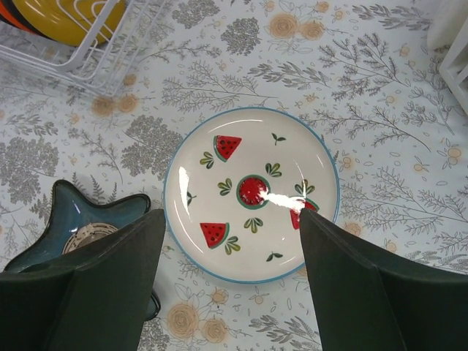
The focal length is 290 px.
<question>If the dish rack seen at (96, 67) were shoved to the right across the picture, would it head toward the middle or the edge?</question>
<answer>The middle</answer>
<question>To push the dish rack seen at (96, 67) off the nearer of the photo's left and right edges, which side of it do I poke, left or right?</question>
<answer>Right</answer>
